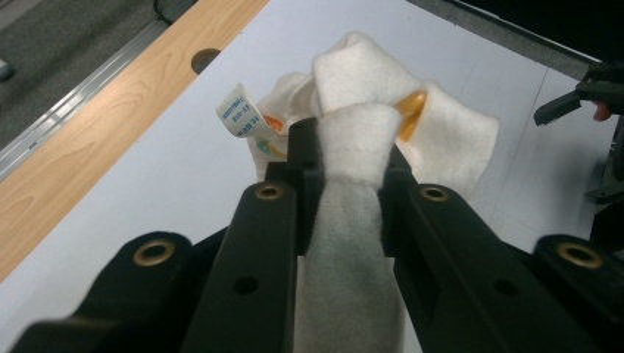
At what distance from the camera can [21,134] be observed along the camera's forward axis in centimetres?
110.6

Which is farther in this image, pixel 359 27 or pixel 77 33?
pixel 77 33

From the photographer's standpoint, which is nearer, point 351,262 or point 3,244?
point 351,262

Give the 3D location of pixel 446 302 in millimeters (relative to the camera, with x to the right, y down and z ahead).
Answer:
(26, 24, 61)

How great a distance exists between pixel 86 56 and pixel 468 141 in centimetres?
156.5

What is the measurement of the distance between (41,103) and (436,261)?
1519 mm

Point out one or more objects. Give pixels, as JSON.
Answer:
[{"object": "printed label", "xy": [242, 112]}, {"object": "white fabric", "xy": [353, 161]}]

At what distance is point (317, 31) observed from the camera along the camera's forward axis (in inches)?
18.25

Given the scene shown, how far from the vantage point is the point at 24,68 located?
1.214 metres

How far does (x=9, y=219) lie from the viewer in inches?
13.41

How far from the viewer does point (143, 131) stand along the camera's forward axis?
1.302ft

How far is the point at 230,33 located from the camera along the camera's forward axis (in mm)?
473

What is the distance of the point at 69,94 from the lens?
1.181 metres

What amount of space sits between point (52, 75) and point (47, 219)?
1201 mm

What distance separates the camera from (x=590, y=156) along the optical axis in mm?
408

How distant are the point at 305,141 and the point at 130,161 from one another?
1.073 ft

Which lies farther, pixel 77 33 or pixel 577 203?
pixel 77 33

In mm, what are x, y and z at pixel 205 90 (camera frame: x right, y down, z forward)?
(-136, -110, 405)
